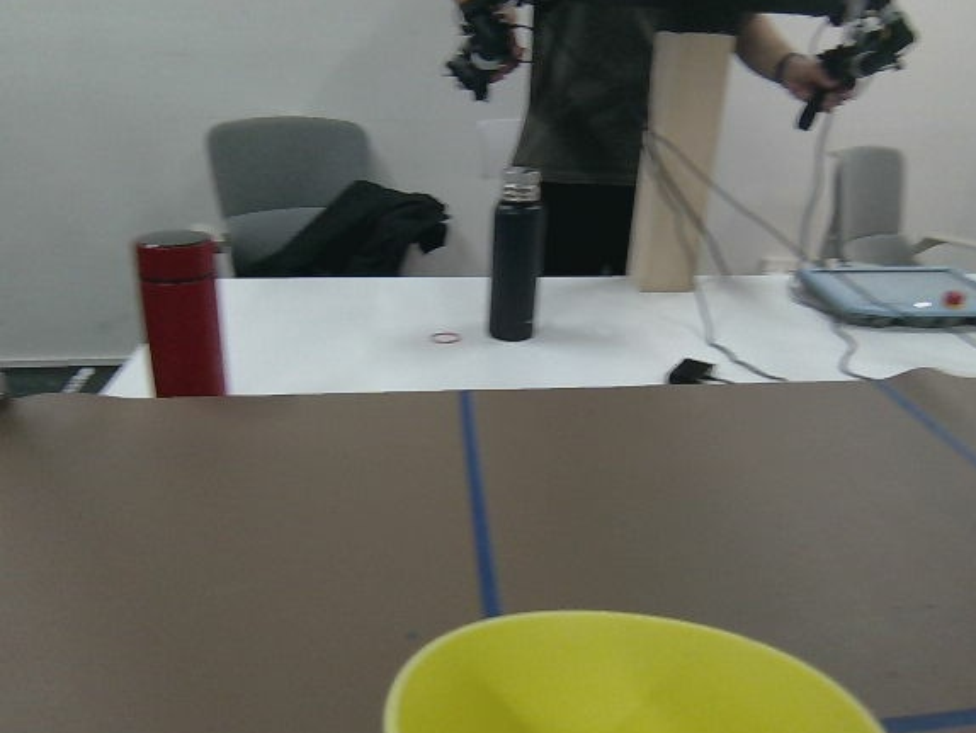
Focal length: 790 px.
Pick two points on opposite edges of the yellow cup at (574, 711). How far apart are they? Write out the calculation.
Real span: about 8.9 cm
Opposite edges: (385, 711), (866, 711)
Span in pixels = 866 - 385 = 481 px
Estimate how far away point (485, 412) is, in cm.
67.4
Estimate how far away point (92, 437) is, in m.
0.60
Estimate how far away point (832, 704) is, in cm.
14.5
